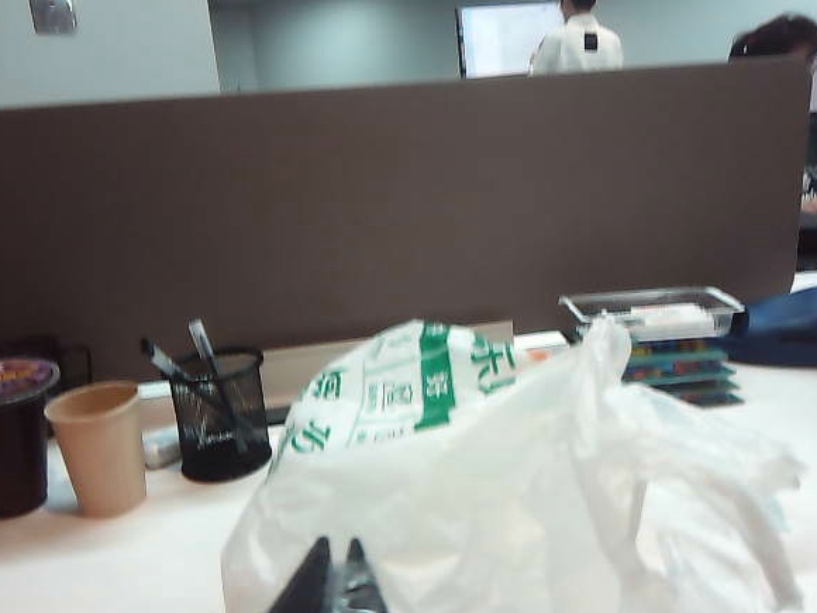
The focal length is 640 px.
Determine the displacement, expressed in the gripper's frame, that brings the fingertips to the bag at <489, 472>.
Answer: In the gripper's frame, the offset from the fingertips to the bag at <489, 472> is 5.4 centimeters to the right, 15.8 centimeters down and 18.6 centimeters forward.
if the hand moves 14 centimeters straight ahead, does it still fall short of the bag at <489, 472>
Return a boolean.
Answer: True
